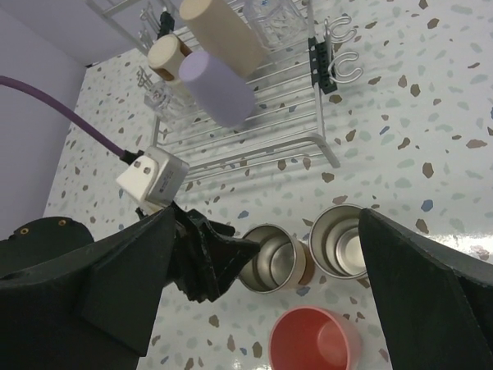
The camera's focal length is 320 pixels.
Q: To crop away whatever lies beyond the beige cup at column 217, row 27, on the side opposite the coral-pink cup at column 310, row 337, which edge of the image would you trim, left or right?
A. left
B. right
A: A
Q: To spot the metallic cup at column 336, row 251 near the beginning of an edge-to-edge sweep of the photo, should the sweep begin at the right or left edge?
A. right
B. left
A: A
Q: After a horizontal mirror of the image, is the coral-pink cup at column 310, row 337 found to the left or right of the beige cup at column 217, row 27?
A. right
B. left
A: B
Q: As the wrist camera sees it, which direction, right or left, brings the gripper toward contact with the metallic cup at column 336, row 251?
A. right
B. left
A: A
